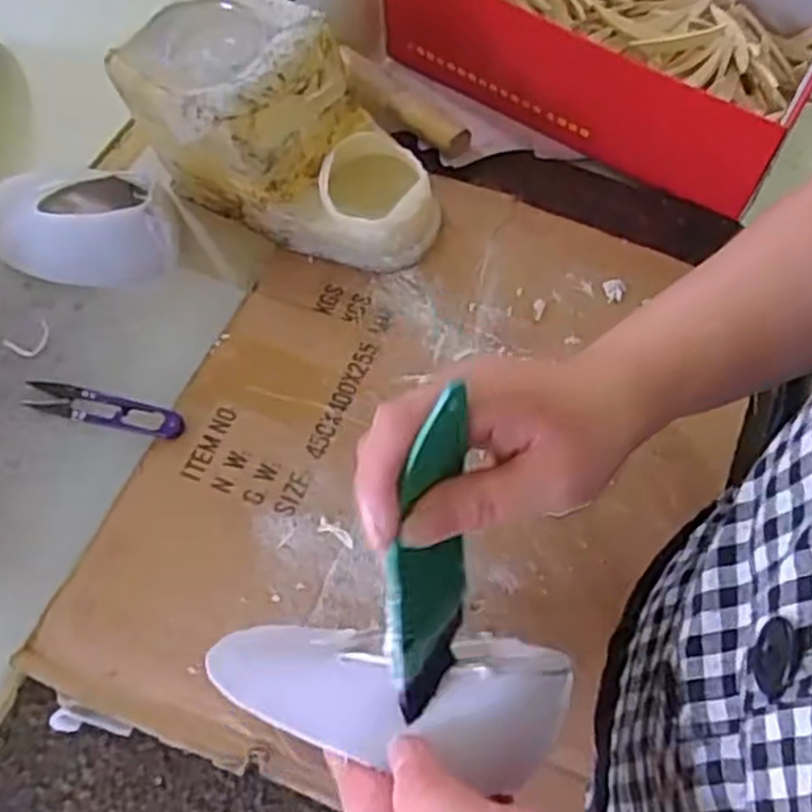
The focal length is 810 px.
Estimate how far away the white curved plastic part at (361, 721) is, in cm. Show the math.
Edge pixels: (206, 653), (559, 735)
Actual span ≈ 15.3 cm
Span in pixels = √((559 - 206)² + (735 - 653)²) = 362 px
Depth = focal length × actual span / span in pixels = 810 × 15.3 / 362 = 34.2 cm
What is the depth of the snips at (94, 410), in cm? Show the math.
Edge pixels: (28, 392), (184, 428)
Actual span ≈ 10.0 cm
Span in pixels = √((184 - 28)² + (428 - 392)²) = 160 px
Depth = focal length × actual span / span in pixels = 810 × 10.0 / 160 = 50.6 cm
